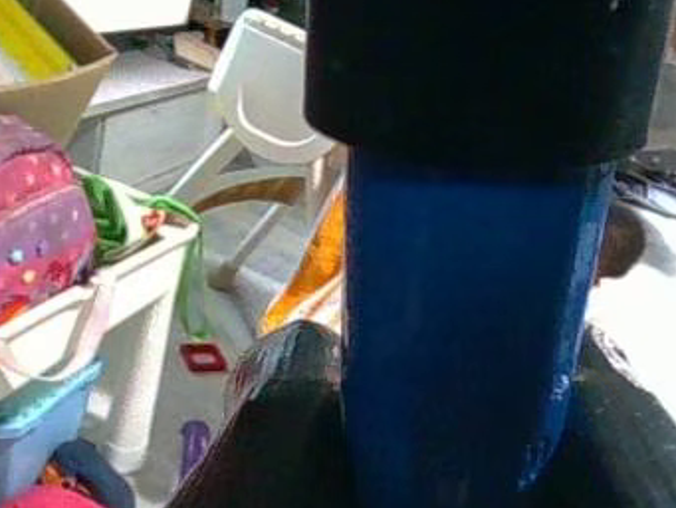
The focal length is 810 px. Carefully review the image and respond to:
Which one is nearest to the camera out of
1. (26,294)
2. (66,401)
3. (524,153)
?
(524,153)

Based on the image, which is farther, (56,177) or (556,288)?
(56,177)

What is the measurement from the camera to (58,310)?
829 millimetres

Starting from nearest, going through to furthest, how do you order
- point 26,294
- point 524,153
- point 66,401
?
1. point 524,153
2. point 26,294
3. point 66,401

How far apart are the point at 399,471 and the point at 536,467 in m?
0.011

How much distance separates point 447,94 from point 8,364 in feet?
2.539

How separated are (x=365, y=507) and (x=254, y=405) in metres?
0.013

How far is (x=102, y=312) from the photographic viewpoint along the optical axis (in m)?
0.890

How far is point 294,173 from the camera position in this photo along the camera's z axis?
149.2cm

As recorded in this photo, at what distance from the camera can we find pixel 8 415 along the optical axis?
3.212ft

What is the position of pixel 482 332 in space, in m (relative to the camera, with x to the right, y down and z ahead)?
(0.011, 0.006, 0.059)

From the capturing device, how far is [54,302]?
82.4 cm

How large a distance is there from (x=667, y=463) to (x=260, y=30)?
1058 mm

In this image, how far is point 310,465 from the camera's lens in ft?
0.214

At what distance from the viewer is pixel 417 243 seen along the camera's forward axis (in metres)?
0.058

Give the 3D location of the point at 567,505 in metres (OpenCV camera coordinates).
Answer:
(0.019, 0.021, 0.064)

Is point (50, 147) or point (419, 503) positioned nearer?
point (419, 503)

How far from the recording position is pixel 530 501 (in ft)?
0.218

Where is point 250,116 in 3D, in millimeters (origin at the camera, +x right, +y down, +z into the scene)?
(-115, -180, 1084)

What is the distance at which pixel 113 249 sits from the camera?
954mm

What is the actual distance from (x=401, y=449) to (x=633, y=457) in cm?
1.9

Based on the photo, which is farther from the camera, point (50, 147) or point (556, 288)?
point (50, 147)
